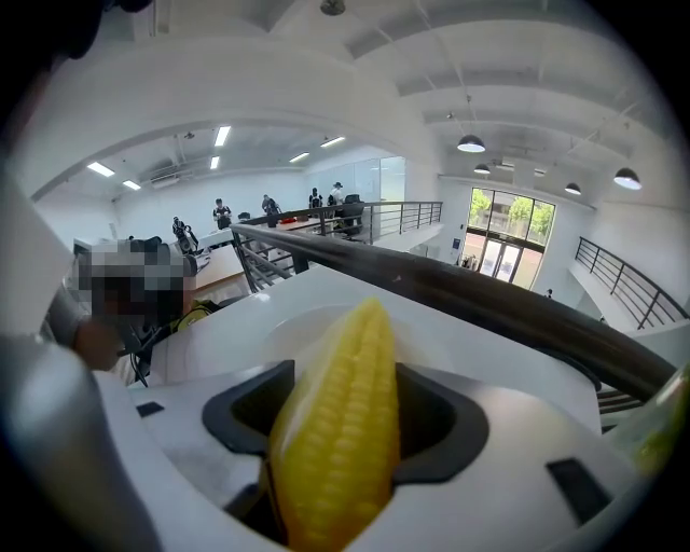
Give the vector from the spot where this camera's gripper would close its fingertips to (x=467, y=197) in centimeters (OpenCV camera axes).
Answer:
(472.0, -333.8, 492.2)

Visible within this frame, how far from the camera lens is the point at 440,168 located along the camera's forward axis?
4.862 metres

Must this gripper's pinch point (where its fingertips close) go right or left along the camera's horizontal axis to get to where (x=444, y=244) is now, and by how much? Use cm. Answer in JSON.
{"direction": "right", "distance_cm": 439.5}

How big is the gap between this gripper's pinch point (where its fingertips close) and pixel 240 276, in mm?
1147

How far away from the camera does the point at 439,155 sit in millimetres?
4420

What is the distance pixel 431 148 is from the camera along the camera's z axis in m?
3.901

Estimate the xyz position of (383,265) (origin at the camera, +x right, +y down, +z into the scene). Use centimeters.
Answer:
(7.9, -3.5, 33.4)

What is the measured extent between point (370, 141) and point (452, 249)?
5871 mm

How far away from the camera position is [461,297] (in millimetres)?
236

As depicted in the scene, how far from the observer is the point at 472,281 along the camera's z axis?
230 mm

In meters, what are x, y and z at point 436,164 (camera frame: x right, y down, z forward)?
(3.137, -4.095, 4.491)

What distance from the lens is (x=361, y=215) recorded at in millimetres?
3230

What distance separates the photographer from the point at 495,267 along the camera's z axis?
536.3 cm

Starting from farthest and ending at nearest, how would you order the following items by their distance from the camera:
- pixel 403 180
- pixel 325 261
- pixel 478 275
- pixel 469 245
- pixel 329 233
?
1. pixel 469 245
2. pixel 403 180
3. pixel 329 233
4. pixel 325 261
5. pixel 478 275

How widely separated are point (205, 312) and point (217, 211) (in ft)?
15.565

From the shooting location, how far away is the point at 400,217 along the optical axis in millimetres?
4004

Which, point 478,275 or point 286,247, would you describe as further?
point 286,247

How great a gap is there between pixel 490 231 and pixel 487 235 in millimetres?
195

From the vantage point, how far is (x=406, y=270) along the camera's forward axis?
0.300m

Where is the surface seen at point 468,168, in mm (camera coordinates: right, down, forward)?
(4516, -4190, 4421)

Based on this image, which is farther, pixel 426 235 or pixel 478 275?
pixel 426 235

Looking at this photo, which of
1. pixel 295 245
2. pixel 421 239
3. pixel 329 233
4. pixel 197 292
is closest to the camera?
pixel 295 245

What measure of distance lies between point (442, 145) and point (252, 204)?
733.0cm

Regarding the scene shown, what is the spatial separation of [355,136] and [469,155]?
520.2cm

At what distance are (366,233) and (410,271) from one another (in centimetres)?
342.2

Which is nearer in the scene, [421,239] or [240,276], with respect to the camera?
[240,276]
